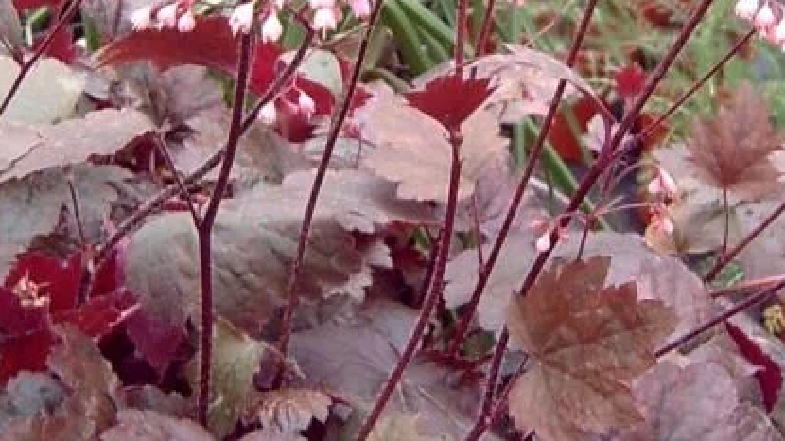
Judging by eye, the dark red leaf at (176, 48) is 848 mm from the camera.
The red stem at (237, 112) sits 775 mm from the camera.
From the lens, the flower cluster at (770, 19) is about 851 mm away.
